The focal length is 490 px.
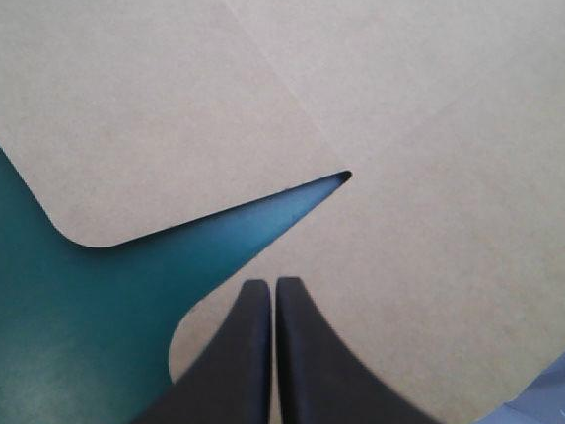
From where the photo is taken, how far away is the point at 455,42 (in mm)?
197

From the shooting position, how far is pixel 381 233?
7.39 inches

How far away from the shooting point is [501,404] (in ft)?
0.61

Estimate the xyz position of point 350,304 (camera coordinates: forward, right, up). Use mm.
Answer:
(184, 25, -34)

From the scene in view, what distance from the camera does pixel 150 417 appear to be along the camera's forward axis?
66 mm

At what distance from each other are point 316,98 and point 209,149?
0.05 meters

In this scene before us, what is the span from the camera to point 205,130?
184 millimetres

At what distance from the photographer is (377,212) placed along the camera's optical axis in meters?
0.19

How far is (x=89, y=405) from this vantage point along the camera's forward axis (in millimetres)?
171

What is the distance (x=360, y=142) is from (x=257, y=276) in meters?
0.07

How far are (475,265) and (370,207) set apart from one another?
4.6 cm

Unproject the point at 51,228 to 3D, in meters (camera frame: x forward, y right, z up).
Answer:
(0.174, -0.083, -0.006)

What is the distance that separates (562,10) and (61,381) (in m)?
0.24

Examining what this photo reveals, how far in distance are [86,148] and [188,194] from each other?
41 mm

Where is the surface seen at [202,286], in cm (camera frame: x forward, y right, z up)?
(17.8, -2.9, -2.7)

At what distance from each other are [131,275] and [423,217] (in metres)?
0.11

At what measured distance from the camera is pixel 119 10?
184 mm

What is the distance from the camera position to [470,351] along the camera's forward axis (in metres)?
0.19
